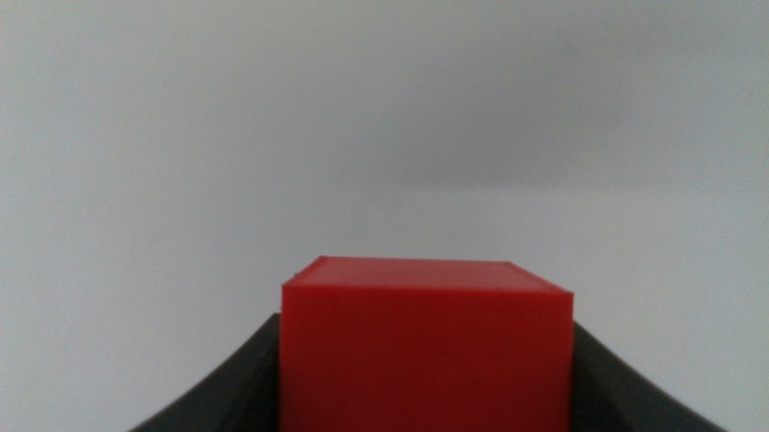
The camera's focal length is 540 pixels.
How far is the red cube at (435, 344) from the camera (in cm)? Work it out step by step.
Physical span ≈ 5.3 cm
Edges: (280, 344), (572, 344)
Span in pixels = 572 − 280 = 292 px
Distance from the camera = focal length × physical span ÷ span in pixels = 540 × 5.3 ÷ 292 = 9.8 cm
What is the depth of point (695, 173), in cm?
23.9
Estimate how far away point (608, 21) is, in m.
0.235
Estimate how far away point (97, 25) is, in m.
0.210
